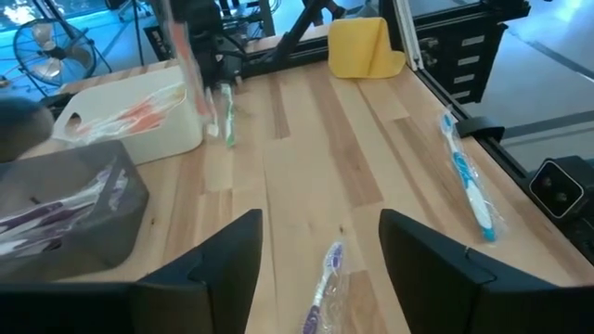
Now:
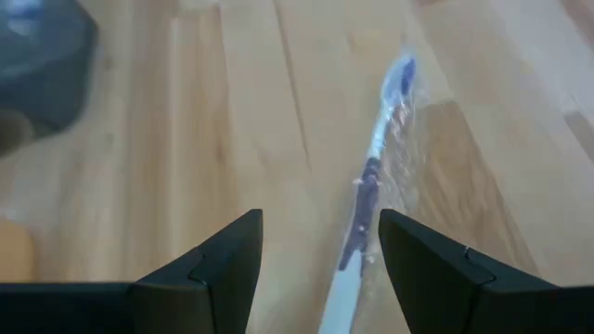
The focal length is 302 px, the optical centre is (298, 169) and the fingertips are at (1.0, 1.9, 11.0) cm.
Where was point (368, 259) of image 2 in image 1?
out of view
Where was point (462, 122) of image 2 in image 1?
[369, 286]
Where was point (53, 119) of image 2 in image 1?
[110, 260]
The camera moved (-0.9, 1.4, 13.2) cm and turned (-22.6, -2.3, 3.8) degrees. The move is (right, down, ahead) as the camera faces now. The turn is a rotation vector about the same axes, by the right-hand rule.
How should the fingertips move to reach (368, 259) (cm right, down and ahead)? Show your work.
Match in image 1: out of view, so can't triangulate
Depth ≈ 14.8 cm
Right of the camera = (x - centre x) × depth / focal length = (368 - 298) × 14.8 / 302 = 3.4 cm
Down from the camera = (y - centre y) × depth / focal length = (259 - 169) × 14.8 / 302 = 4.4 cm
Offset = (right, down, depth) - fingertips = (3.4, 4.4, 14.8) - (1.0, 1.9, 11.0) = (2.4, 2.5, 3.8) cm
Between the fingers? no
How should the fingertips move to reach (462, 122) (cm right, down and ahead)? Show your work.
Match in image 1: (369, 286)
Lens distortion: small
Corrected for the turn = (369, 286) rotated by (22.6, 2.3, -3.8) degrees = (380, 157)
Disparity in x = 380 - 462 = -82 px
Pixels from centre = 380 - 298 = 82 px
Depth = (focal length × move right - pixels from centre × move ahead) / disparity = (302 × (-0.9) - 82 × 13.2) / (-82) = (-271.8 - 1082.4) / (-82) = -1354.2 / (-82) = 16.5 cm
Right of the camera = (x - centre x) × depth / focal length = (462 - 298) × 16.5 / 302 = 9.0 cm
Down from the camera = (y - centre y) × depth / focal length = (122 - 169) × 16.5 / 302 = -2.6 cm
Offset = (right, down, depth) - fingertips = (9.0, -2.6, 16.5) - (1.0, 1.9, 11.0) = (8.0, -4.5, 5.5) cm
Between the fingers? no
